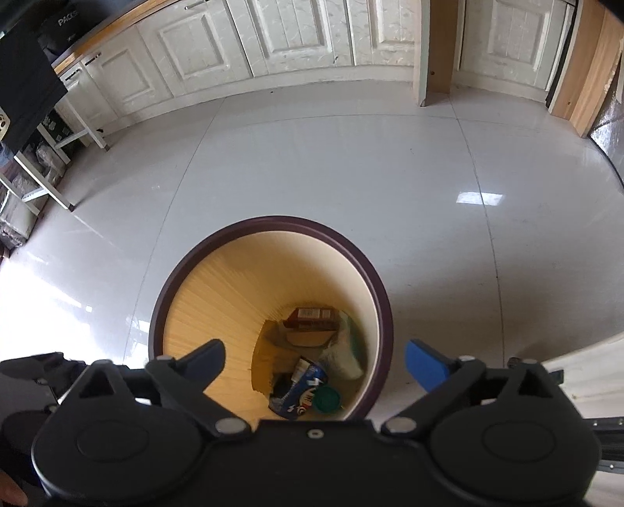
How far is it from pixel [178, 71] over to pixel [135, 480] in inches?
The direct distance between pixel [178, 71] and pixel [135, 480] works out to 46.2 in.

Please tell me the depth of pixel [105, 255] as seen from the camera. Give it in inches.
In this image, the depth of pixel [105, 255] is roughly 27.2 in.

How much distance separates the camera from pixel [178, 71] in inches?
In camera coordinates, pixel [178, 71] has a depth of 30.9 in.

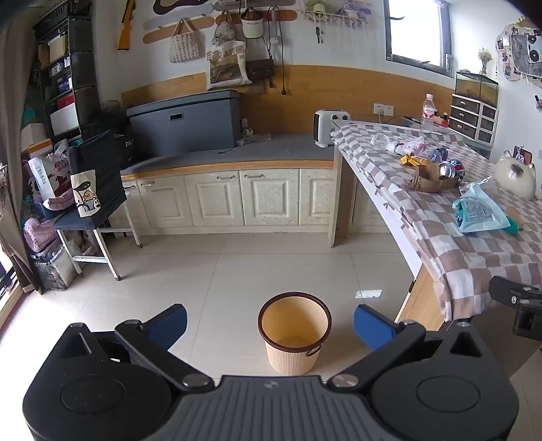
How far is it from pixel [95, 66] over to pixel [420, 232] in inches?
The direct distance between pixel [95, 66] and pixel [420, 232] works out to 85.3 in.

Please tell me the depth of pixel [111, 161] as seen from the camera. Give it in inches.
In this image, the depth of pixel [111, 161] is roughly 46.5 in.

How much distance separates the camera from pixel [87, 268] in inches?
In camera coordinates, pixel [87, 268] has a depth of 57.5 in.

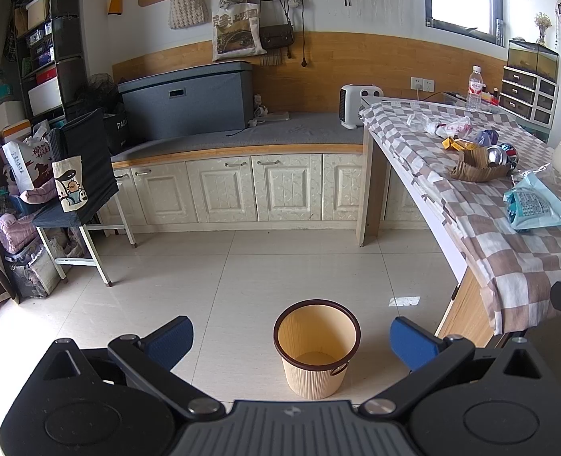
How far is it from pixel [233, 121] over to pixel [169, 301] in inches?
The direct distance between pixel [233, 121] and pixel [169, 301] works out to 38.3 in.

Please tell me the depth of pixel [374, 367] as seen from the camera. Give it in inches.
In this image, the depth of pixel [374, 367] is roughly 36.7 in.

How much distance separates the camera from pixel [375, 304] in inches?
In camera coordinates, pixel [375, 304] has a depth of 46.5 in.

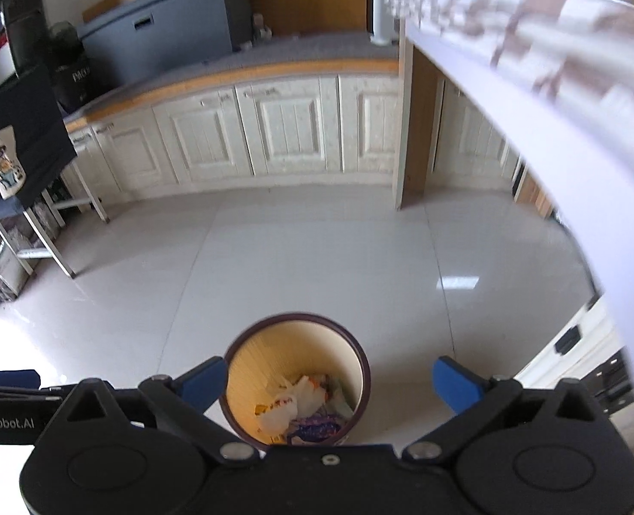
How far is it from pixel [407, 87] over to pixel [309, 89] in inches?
The direct distance between pixel [407, 87] and pixel [309, 89] works out to 12.8 in.

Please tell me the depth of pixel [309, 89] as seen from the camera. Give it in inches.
In this image, the depth of pixel [309, 89] is roughly 37.3 in.

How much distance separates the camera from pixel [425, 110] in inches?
In camera coordinates, pixel [425, 110] has a depth of 34.9 in.

